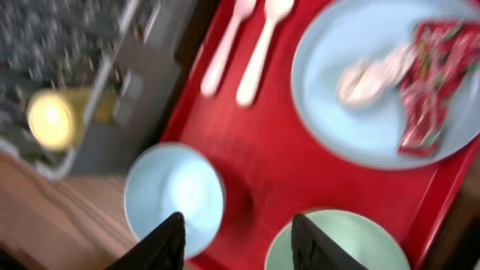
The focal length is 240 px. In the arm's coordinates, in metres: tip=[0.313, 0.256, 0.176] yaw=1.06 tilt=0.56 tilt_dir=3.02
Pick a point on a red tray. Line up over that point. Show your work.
Red tray: at (287, 178)
Where the gripper would land: (276, 179)
Error right in the image ≈ 0.012 m
Error up in the image ≈ 0.002 m
Image right, in the arm's axes = (cos(yaw), sin(yaw)) = (cos(1.06), sin(1.06)) = (0.489, 0.872)
Image up, in the arm's axes = (-sin(yaw), cos(yaw)) = (-0.872, 0.489)
Move = error right × image right + error up × image up = 0.012 × (0.489, 0.872) + 0.002 × (-0.872, 0.489) = (0.004, 0.011) m
New position = tip + move = (0.313, 0.256) + (0.004, 0.011) = (0.317, 0.267) m
Distance to move = √(0.004² + 0.011²) = 0.012 m
Lined up to begin with (within 0.02 m)? 0.012 < 0.02, so yes
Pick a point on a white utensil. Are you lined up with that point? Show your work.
White utensil: at (252, 79)
Where the gripper would land: (276, 179)
Error right in the image ≈ -0.027 m
Error up in the image ≈ 0.116 m
Image right, in the arm's axes = (cos(yaw), sin(yaw)) = (cos(1.06), sin(1.06)) = (0.489, 0.872)
Image up, in the arm's axes = (-sin(yaw), cos(yaw)) = (-0.872, 0.489)
Move = error right × image right + error up × image up = -0.027 × (0.489, 0.872) + 0.116 × (-0.872, 0.489) = (-0.114, 0.033) m
New position = tip + move = (0.313, 0.256) + (-0.114, 0.033) = (0.199, 0.289) m
Distance to move = √((-0.114)² + 0.033²) = 0.119 m
Lined up (within 0.02 m)? 0.119 ≥ 0.02, so no
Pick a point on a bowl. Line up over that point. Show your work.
Bowl: at (174, 184)
Where the gripper would land: (276, 179)
Error right in the image ≈ -0.127 m
Error up in the image ≈ -0.008 m
Image right, in the arm's axes = (cos(yaw), sin(yaw)) = (cos(1.06), sin(1.06)) = (0.489, 0.872)
Image up, in the arm's axes = (-sin(yaw), cos(yaw)) = (-0.872, 0.489)
Move = error right × image right + error up × image up = -0.127 × (0.489, 0.872) + (-0.008) × (-0.872, 0.489) = (-0.055, -0.115) m
New position = tip + move = (0.313, 0.256) + (-0.055, -0.115) = (0.258, 0.141) m
Distance to move = √((-0.055)² + (-0.115)²) = 0.127 m
Lined up to begin with (within 0.02 m)? 0.127 ≥ 0.02, so no
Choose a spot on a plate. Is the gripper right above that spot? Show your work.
Plate: at (361, 27)
Where the gripper would land: (276, 179)
Error right in the image ≈ 0.093 m
Error up in the image ≈ 0.167 m
Image right, in the arm's axes = (cos(yaw), sin(yaw)) = (cos(1.06), sin(1.06)) = (0.489, 0.872)
Image up, in the arm's axes = (-sin(yaw), cos(yaw)) = (-0.872, 0.489)
Move = error right × image right + error up × image up = 0.093 × (0.489, 0.872) + 0.167 × (-0.872, 0.489) = (-0.100, 0.163) m
New position = tip + move = (0.313, 0.256) + (-0.100, 0.163) = (0.213, 0.419) m
Distance to move = √((-0.100)² + 0.163²) = 0.191 m
Lined up (within 0.02 m)? 0.191 ≥ 0.02, so no
